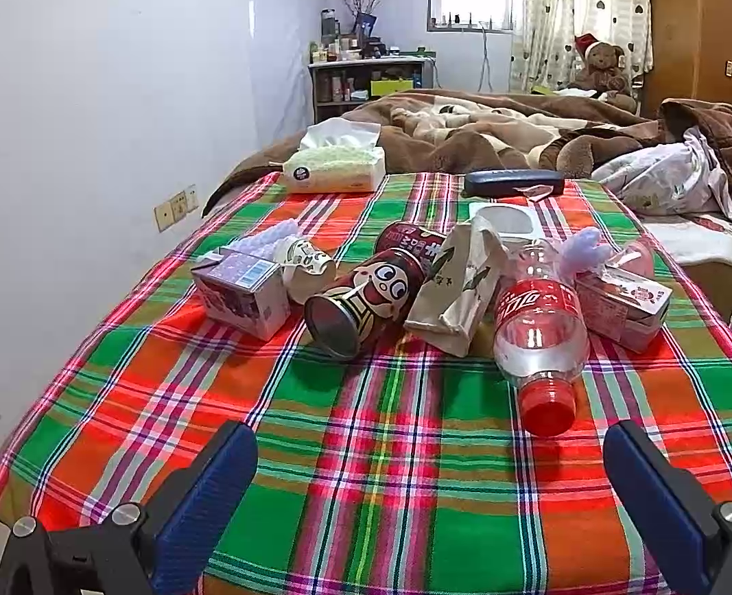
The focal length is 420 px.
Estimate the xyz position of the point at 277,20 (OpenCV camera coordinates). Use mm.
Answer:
(-522, -1438, 1842)

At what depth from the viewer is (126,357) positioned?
30.3 centimetres

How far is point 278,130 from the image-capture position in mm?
2088

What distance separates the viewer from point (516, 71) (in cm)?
233.9

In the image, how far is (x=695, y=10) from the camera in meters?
1.266

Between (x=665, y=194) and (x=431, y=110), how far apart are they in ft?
3.559

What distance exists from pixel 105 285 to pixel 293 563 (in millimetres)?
1243

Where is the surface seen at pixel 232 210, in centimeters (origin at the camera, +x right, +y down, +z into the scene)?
(-18.9, -12.0, 56.5)

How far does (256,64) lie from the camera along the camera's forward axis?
1763mm

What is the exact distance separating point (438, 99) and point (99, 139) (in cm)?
131.7

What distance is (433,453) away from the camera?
0.216m

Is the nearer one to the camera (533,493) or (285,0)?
(533,493)

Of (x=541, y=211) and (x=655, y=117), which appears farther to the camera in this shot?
(x=655, y=117)

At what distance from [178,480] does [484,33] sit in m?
2.967

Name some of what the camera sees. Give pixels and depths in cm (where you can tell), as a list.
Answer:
- crumpled paper bag [459, 287]: 27.1 cm
- white cup [507, 222]
- dark glasses case [514, 181]
- red cartoon can [363, 301]: 27.5 cm
- tissue pack [335, 164]: 57.5 cm
- plaid-covered table [164, 370]: 29.3 cm

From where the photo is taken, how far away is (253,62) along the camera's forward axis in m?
1.742

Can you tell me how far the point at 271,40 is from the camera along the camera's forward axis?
183.4 centimetres

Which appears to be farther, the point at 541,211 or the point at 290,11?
the point at 290,11
